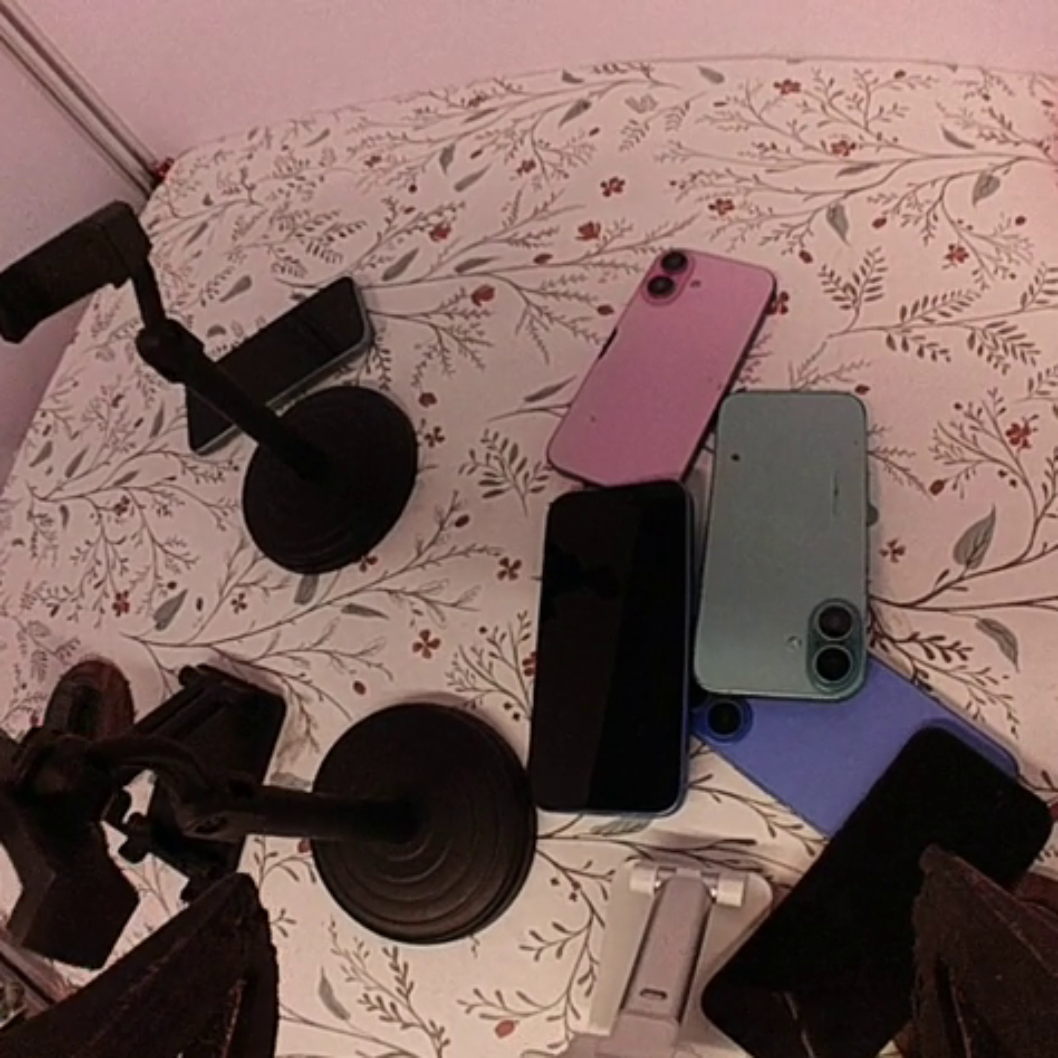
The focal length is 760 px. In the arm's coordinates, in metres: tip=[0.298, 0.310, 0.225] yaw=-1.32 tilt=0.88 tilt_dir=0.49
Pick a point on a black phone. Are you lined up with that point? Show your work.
Black phone: pixel (612, 630)
Going straight down, the gripper lands at: (741, 861)
Offset right in the image ≈ -0.046 m
Offset up in the image ≈ 0.101 m
Image right, in the arm's axes = (cos(yaw), sin(yaw)) = (cos(-1.32), sin(-1.32)) = (0.248, -0.969)
Image up, in the arm's axes = (-sin(yaw), cos(yaw)) = (0.969, 0.248)
Move = offset right × image right + offset up × image up = -0.046 × (0.248, -0.969) + 0.101 × (0.969, 0.248) = (0.086, 0.070) m
New position = tip + move = (0.298, 0.310) + (0.086, 0.070) = (0.384, 0.380) m
Distance to move = √(0.086² + 0.070²) = 0.111 m
Lined up (within 0.02 m)? 0.111 ≥ 0.02, so no
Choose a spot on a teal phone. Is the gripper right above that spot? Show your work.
Teal phone: pixel (782, 635)
Going straight down, the gripper lands at: (741, 861)
Offset right in the image ≈ 0.024 m
Offset up in the image ≈ 0.090 m
Image right, in the arm's axes = (cos(yaw), sin(yaw)) = (cos(-1.32), sin(-1.32)) = (0.248, -0.969)
Image up, in the arm's axes = (-sin(yaw), cos(yaw)) = (0.969, 0.248)
Move = offset right × image right + offset up × image up = 0.024 × (0.248, -0.969) + 0.090 × (0.969, 0.248) = (0.093, -0.001) m
New position = tip + move = (0.298, 0.310) + (0.093, -0.001) = (0.391, 0.309) m
Distance to move = √(0.093² + (-0.001)²) = 0.093 m
Lined up (within 0.02 m)? 0.093 ≥ 0.02, so no
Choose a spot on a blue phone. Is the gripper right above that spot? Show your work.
Blue phone: pixel (815, 753)
Going straight down, the gripper lands at: (741, 861)
Offset right in the image ≈ 0.033 m
Offset up in the image ≈ 0.042 m
Image right, in the arm's axes = (cos(yaw), sin(yaw)) = (cos(-1.32), sin(-1.32)) = (0.248, -0.969)
Image up, in the arm's axes = (-sin(yaw), cos(yaw)) = (0.969, 0.248)
Move = offset right × image right + offset up × image up = 0.033 × (0.248, -0.969) + 0.042 × (0.969, 0.248) = (0.049, -0.022) m
New position = tip + move = (0.298, 0.310) + (0.049, -0.022) = (0.347, 0.288) m
Distance to move = √(0.049² + (-0.022)²) = 0.054 m
Lined up (within 0.02 m)? 0.054 ≥ 0.02, so no
